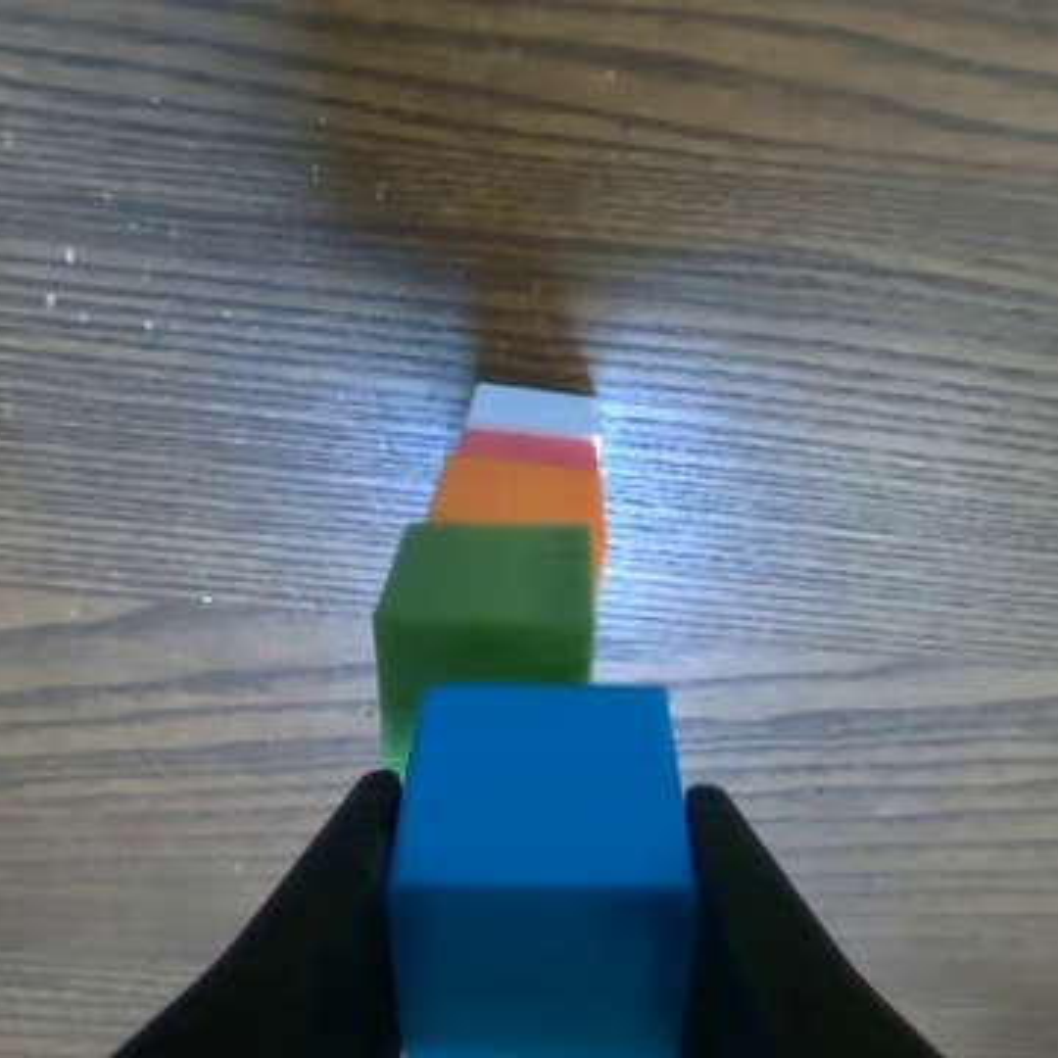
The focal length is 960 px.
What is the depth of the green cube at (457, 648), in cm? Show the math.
Real size ~ 2.5 cm
Opposite edges: (377, 648), (592, 648)
Apparent size = 592 - 377 = 215 px
Distance = focal length * real size / apparent size = 960 * 2.5 / 215 = 11.2 cm
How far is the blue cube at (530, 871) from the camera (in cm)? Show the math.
Real size ~ 2.4 cm
Opposite edges: (392, 871), (692, 871)
Apparent size = 692 - 392 = 300 px
Distance = focal length * real size / apparent size = 960 * 2.4 / 300 = 7.7 cm
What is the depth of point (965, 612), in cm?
22.6
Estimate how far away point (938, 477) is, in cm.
21.2
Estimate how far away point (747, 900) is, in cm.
7.3
